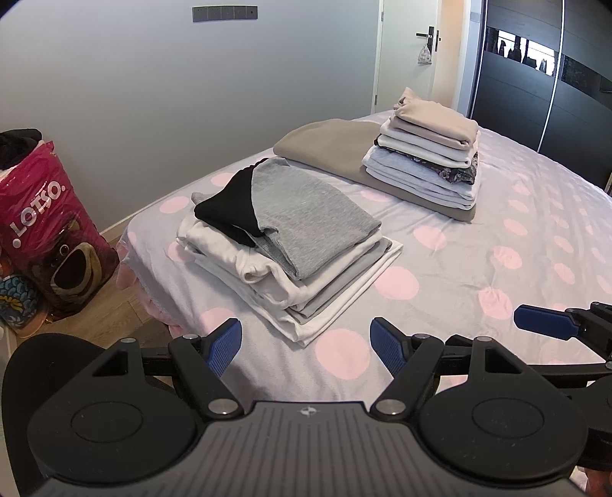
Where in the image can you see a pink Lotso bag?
(46, 229)

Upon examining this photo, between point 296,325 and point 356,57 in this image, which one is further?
point 356,57

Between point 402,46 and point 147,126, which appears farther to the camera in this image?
point 402,46

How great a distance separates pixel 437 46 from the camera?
1624 mm

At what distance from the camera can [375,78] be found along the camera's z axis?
2.132m

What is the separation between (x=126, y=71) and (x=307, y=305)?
1309 mm

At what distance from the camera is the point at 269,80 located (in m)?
1.471

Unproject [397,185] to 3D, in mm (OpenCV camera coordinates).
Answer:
(193, -151, 578)

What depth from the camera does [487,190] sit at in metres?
0.690

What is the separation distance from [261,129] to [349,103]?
89.8 centimetres

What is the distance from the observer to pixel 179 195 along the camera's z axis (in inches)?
24.39

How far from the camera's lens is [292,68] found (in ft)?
5.011

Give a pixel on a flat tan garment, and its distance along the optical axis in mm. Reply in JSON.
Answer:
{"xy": [325, 145], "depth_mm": 680}

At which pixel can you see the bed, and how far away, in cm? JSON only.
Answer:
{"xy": [497, 245], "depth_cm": 51.3}

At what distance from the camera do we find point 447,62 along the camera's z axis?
1774 mm

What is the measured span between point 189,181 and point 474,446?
1.688 meters

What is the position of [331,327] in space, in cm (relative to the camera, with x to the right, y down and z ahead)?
(3.1, 9.2, 36.2)

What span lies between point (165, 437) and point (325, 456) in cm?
3.3

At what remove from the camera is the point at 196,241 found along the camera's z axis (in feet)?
1.295

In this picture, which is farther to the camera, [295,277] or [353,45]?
[353,45]
